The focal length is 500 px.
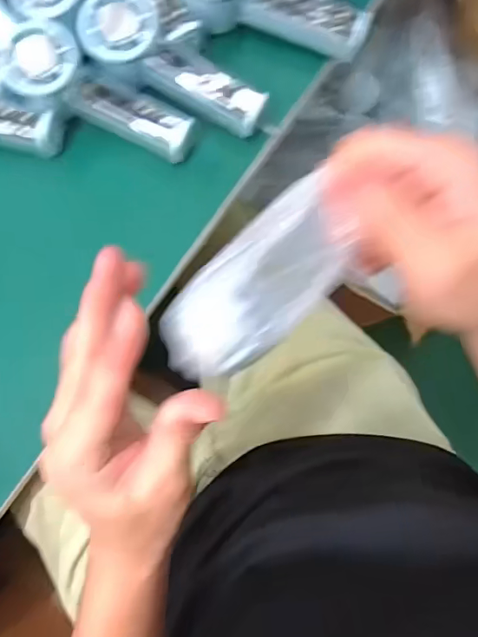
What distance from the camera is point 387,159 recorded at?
0.668 ft

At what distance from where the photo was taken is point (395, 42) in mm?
723

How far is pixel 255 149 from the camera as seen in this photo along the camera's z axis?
0.452 meters

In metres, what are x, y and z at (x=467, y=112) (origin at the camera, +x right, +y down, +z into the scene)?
(0.322, -0.291, 0.726)

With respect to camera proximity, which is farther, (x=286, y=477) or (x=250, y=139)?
(x=250, y=139)

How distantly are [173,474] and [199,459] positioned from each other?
21.6cm

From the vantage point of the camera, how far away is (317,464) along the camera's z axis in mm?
399

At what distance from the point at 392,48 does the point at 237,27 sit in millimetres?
380

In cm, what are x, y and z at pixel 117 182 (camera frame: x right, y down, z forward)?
(-11.4, -12.8, 47.1)

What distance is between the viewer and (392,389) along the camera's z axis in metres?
0.472

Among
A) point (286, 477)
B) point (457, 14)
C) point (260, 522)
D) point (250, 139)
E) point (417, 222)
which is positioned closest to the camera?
point (417, 222)

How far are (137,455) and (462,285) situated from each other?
0.525 ft

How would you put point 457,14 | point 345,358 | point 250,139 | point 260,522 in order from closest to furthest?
point 260,522 → point 250,139 → point 345,358 → point 457,14

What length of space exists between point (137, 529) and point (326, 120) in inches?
25.45

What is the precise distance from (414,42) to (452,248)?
644mm

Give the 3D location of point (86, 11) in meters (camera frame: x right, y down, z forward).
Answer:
(-0.119, -0.238, 0.392)

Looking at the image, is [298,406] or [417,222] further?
[298,406]

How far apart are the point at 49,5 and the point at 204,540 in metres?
0.430

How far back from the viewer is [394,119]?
77.9cm

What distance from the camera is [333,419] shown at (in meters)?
0.451

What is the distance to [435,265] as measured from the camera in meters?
0.208

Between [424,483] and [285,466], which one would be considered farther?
[285,466]

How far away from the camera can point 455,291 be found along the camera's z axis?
211mm
